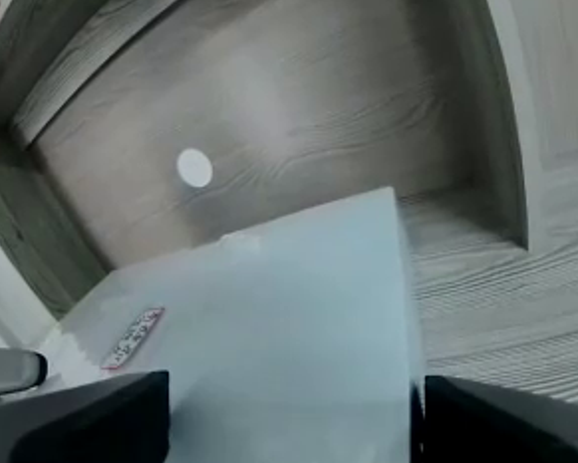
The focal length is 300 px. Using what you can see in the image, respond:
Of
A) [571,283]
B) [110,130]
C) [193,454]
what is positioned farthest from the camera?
[110,130]

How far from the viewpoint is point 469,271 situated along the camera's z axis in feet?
0.565

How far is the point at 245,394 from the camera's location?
0.088 metres

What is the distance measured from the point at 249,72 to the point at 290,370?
278 mm

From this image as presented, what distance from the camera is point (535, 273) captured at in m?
0.145

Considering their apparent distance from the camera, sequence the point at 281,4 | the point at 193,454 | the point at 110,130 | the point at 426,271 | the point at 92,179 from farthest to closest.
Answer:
the point at 92,179, the point at 110,130, the point at 281,4, the point at 426,271, the point at 193,454

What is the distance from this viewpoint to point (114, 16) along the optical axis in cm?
26.1

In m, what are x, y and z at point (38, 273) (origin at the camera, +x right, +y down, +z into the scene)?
(-0.405, 0.066, 0.406)

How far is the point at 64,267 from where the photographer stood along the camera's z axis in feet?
1.465

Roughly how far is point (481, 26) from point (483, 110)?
0.072 meters

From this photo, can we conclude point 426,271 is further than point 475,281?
Yes

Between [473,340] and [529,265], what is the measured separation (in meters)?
0.064

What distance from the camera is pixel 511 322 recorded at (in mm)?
131

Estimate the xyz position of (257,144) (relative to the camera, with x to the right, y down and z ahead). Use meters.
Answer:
(-0.034, -0.094, 0.315)

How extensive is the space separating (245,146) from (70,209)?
363mm

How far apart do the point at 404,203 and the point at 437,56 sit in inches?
5.57

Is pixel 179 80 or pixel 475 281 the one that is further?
pixel 179 80

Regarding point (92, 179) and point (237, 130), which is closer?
point (237, 130)

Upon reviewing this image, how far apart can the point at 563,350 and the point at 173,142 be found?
1.284 feet

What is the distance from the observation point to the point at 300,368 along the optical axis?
0.290 ft

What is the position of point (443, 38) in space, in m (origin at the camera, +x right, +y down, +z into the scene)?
(0.132, -0.166, 0.214)

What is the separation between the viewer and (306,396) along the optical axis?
7.8 centimetres

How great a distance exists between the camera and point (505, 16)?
0.344 feet
